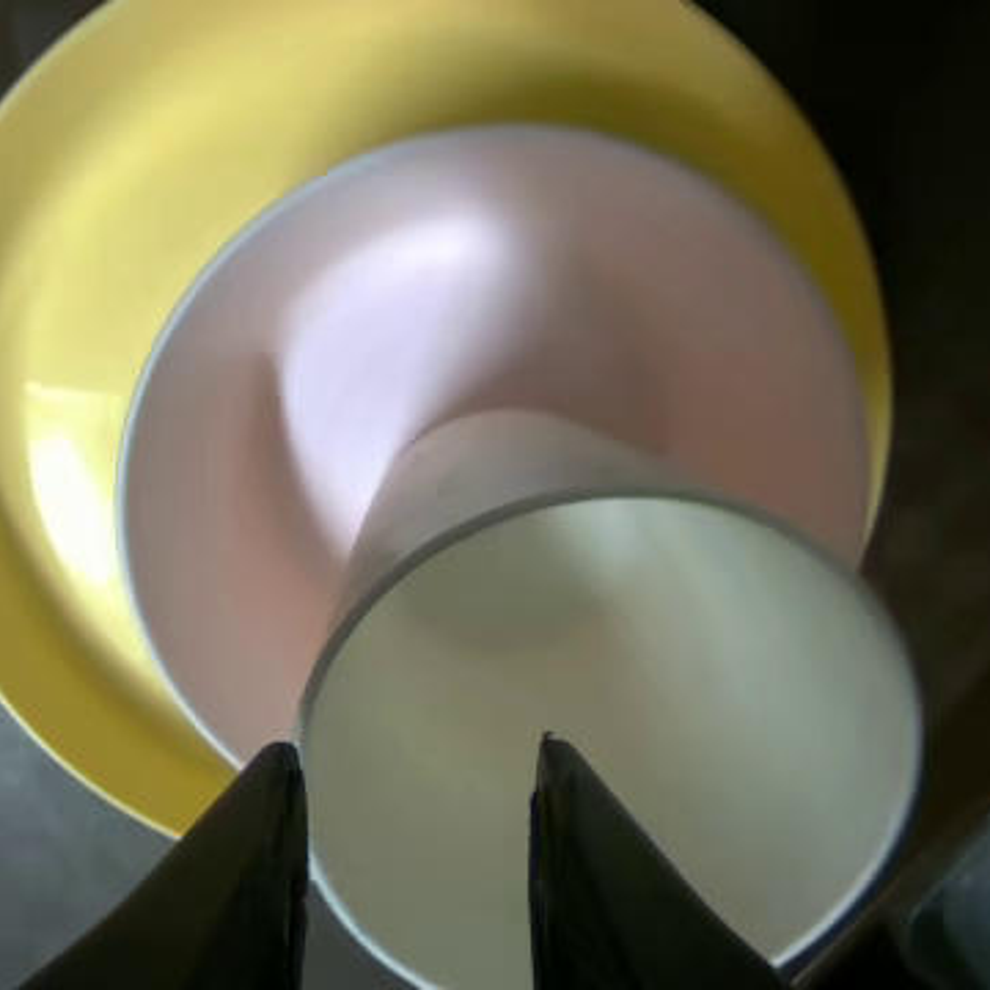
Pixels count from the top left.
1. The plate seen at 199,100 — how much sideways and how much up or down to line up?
Left 38 millimetres; up 69 millimetres
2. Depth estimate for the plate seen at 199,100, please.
160 millimetres
